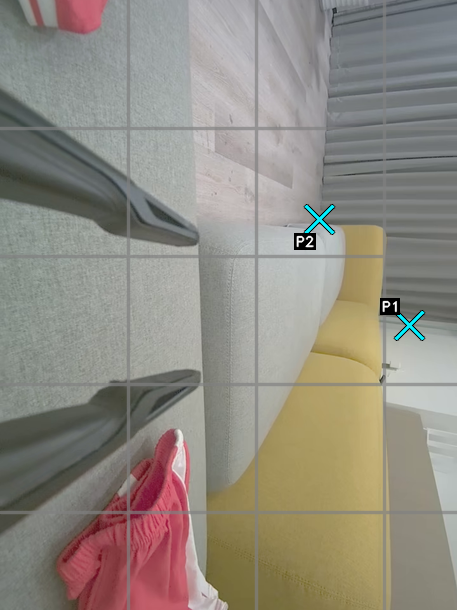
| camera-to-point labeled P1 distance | 308.6 centimeters |
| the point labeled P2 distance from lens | 342.4 centimeters |
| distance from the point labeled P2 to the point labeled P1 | 140.3 centimeters |
